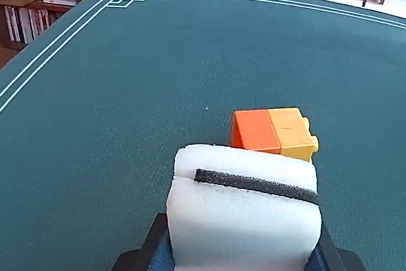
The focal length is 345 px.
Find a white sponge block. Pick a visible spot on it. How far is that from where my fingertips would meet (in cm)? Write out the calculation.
Where the fingertips would meet: pixel (240, 222), depth ~ 13.1 cm
White sponge block: pixel (243, 231), depth ~ 9.4 cm
Ahead = object depth - fingertip depth = 9.4 - 13.1 = -3.7 cm
Right of the fingertips ~ 0.1 cm
Down from the fingertips ~ -0.7 cm
Straight-line distance = sqrt(ahead**2 + right**2 + down**2) = sqrt((-3.7)**2 + 0.1**2 + (-0.7)**2) = 3.8 cm
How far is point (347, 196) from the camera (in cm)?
19.7
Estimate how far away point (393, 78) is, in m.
0.298
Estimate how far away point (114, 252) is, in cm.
15.9
